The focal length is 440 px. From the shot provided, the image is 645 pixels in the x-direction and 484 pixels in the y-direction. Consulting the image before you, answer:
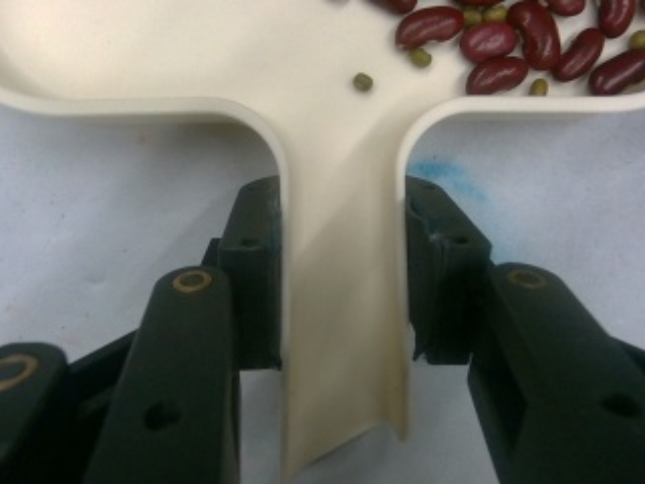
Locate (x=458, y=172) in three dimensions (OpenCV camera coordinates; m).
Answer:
(0.034, -0.017, 0.110)

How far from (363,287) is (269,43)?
0.059 m

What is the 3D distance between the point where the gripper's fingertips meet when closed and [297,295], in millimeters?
21

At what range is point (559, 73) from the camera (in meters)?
0.107

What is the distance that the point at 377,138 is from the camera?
99mm

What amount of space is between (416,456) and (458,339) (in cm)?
5.7

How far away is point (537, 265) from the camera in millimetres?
111

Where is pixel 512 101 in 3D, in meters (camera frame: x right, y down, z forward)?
(0.037, -0.027, 0.085)

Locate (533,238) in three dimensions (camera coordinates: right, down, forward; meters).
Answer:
(0.053, -0.001, 0.111)

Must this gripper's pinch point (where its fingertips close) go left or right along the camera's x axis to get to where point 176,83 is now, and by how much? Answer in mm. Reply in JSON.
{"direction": "left", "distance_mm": 36}

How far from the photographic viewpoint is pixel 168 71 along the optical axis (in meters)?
0.098

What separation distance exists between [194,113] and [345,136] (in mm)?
33

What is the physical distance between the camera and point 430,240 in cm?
7.1

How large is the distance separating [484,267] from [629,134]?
0.240 feet

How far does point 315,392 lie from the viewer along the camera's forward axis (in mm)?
98

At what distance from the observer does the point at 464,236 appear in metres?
0.070

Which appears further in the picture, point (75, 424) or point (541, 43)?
point (541, 43)

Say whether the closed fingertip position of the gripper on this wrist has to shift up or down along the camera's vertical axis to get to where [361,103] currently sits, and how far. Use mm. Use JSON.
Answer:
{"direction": "up", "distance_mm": 27}

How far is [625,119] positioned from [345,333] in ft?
0.289

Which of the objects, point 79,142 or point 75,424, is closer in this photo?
point 75,424

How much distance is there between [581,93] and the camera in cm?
10.9

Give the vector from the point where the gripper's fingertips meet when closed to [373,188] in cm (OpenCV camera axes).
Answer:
(0.9, -0.7, -1.0)

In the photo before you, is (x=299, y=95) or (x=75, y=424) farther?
(x=299, y=95)

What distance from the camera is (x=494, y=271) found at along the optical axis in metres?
0.068

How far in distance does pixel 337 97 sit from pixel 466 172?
0.123 feet
